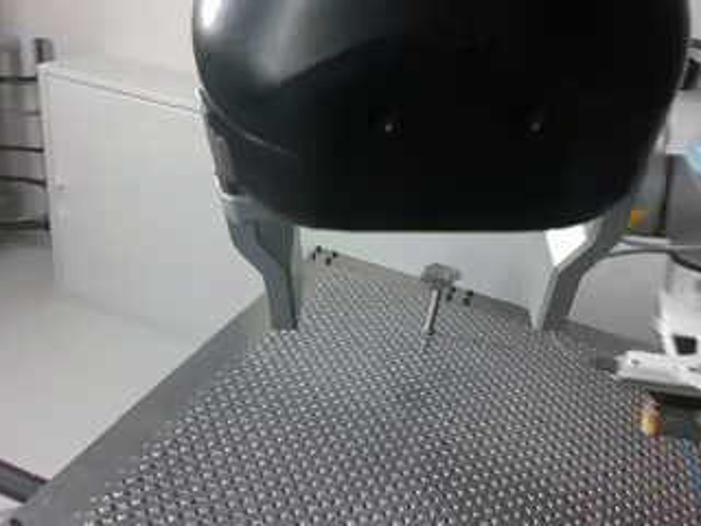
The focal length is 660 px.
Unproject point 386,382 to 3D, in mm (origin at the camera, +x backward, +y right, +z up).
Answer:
(-839, 46, -152)

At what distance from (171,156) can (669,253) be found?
1.481m

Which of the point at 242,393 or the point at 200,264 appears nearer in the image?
the point at 242,393

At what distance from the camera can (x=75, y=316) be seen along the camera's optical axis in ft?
6.992

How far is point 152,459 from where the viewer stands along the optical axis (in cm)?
67.3

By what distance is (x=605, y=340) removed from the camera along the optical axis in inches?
39.51

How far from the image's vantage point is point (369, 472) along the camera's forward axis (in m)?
0.695

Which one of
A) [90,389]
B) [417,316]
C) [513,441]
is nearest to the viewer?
[513,441]

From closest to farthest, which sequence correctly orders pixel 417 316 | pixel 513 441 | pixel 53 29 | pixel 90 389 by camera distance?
pixel 513 441
pixel 417 316
pixel 90 389
pixel 53 29

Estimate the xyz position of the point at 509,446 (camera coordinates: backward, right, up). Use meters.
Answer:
(-0.762, 0.184, -0.212)

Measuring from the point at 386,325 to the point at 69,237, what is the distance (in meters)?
1.465

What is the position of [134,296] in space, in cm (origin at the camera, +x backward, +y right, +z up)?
(-209.0, -67.1, -10.6)

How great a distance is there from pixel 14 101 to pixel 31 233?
491mm

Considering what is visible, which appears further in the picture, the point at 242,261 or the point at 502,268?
the point at 242,261

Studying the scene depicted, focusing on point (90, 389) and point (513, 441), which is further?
point (90, 389)

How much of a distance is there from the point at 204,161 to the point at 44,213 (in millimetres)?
843

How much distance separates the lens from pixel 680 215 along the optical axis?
1.853ft

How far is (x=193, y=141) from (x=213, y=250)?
316 mm

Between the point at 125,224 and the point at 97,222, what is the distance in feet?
0.333

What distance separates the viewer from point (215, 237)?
1.891 metres

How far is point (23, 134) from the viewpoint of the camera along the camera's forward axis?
7.186 feet

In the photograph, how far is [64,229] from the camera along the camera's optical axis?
2.080 metres

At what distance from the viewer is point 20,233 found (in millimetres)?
2427
